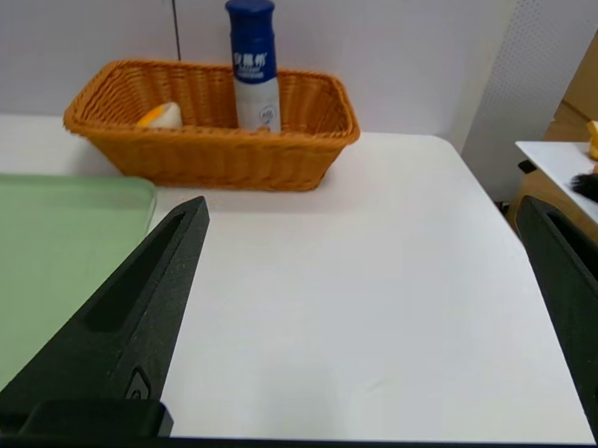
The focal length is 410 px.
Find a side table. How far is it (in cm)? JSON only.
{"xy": [554, 158], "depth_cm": 117.2}
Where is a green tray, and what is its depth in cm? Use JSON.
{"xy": [17, 261], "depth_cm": 35.0}
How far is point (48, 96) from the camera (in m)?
0.540
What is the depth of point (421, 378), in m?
0.313
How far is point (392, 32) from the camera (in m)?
0.533
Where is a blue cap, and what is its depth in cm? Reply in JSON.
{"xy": [251, 20], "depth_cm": 38.3}
